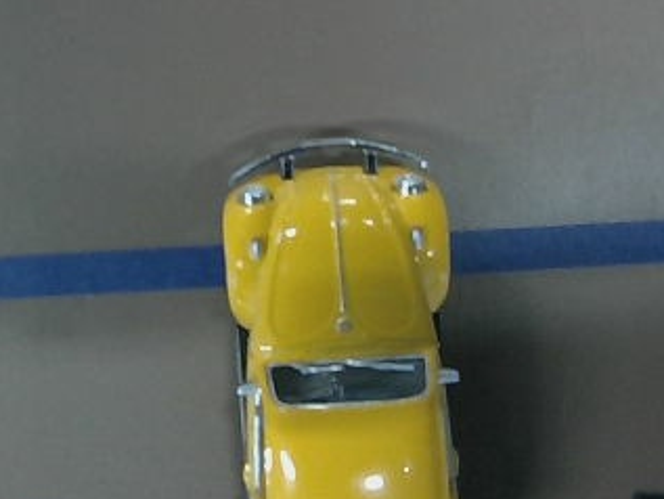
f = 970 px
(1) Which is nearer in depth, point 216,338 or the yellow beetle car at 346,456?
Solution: The yellow beetle car at 346,456
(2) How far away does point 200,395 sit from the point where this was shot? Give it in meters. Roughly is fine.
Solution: 0.23 meters
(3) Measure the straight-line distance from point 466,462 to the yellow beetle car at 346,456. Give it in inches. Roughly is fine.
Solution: 2 inches
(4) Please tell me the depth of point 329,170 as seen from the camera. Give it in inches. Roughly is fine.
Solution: 8 inches
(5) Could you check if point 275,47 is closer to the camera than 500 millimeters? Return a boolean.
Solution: True
